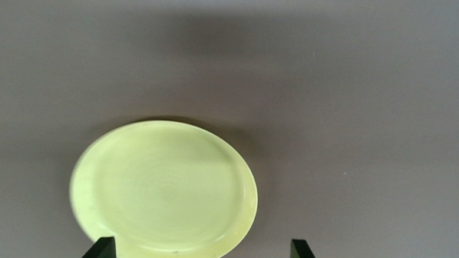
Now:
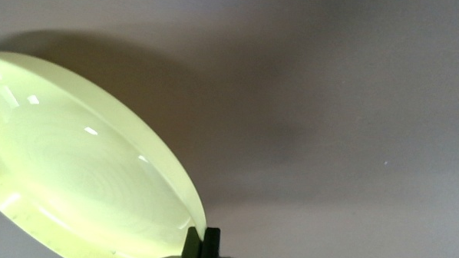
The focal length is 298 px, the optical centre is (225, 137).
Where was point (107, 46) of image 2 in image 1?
[186, 86]
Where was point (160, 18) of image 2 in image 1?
[223, 73]
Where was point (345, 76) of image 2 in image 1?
[321, 115]
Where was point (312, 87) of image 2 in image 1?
[303, 120]
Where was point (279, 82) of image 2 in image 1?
[285, 116]
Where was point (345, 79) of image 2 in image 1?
[322, 116]
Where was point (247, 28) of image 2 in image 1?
[271, 83]
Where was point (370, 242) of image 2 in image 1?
[335, 240]
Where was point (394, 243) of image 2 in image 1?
[351, 240]
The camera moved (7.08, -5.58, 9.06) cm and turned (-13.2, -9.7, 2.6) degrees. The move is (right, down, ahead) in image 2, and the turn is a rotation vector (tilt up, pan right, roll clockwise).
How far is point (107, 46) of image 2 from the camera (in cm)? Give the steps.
Match in image 1: (186, 86)
Lens distortion: small
Corrected for the turn = (186, 86) rotated by (13.2, 9.7, -2.6) degrees = (232, 13)
Disparity in x = 232 - 107 = 125 px
Pixels from centre = 232 - 225 = 7 px
Depth = (focal length * move right - pixels from centre * move ahead) / disparity = (298 * 7.08 - 7 * 9.06) / 125 = (2109.84 - 63.42) / 125 = 2046.42 / 125 = 16.4 cm
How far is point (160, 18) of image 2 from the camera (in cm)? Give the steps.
Match in image 1: (223, 73)
Lens distortion: small
Corrected for the turn = (223, 73) rotated by (13.2, 9.7, -2.6) degrees = (271, -7)
Disparity in x = 271 - 160 = 111 px
Pixels from centre = 271 - 225 = 46 px
Depth = (focal length * move right - pixels from centre * move ahead) / disparity = (298 * 7.08 - 46 * 9.06) / 111 = (2109.84 - 416.76) / 111 = 1693.08 / 111 = 15.3 cm
